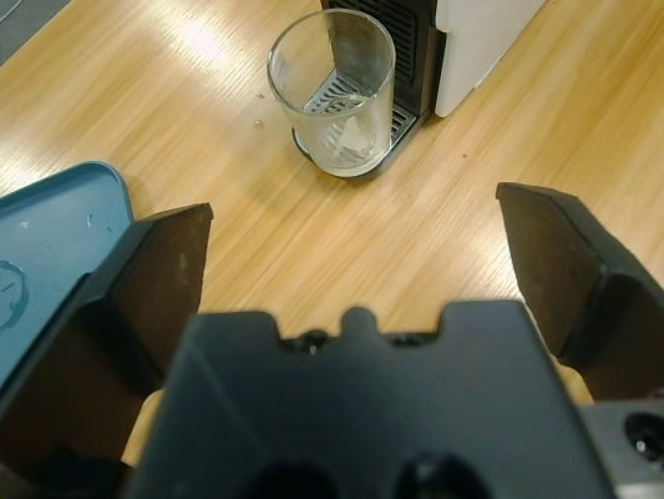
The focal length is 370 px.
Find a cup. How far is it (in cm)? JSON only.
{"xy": [348, 112], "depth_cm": 21.3}
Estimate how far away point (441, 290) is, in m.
0.271
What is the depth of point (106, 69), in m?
0.364
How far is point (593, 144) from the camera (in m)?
0.290
